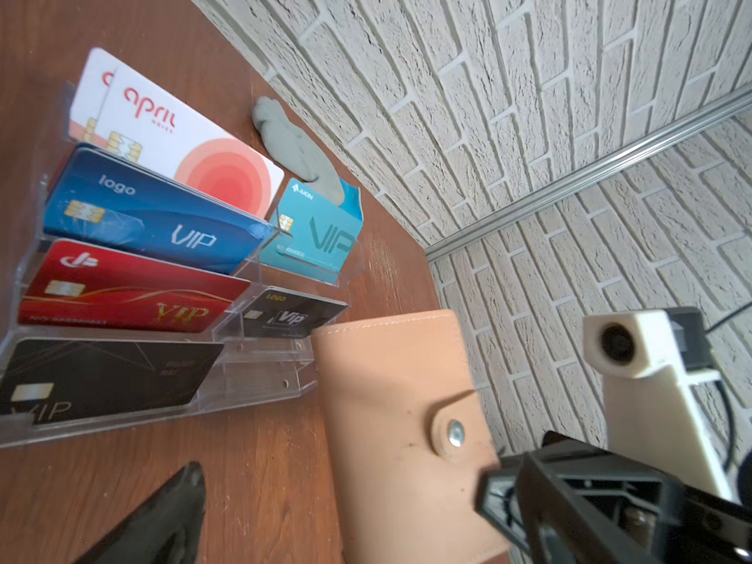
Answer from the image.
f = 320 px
Right or left? Which way must the black VIP credit card at column 67, row 379 be moved for it to appear horizontally centred in the photo?
A) left
B) right
=> B)
Measured from the black VIP credit card at column 67, row 379, is the blue card at column 118, row 206 up or down in the camera frame?
A) up
B) down
=> A)
To line up with the blue card at column 118, row 206, should the gripper sidestep left or right?
A) right
B) left
=> B)
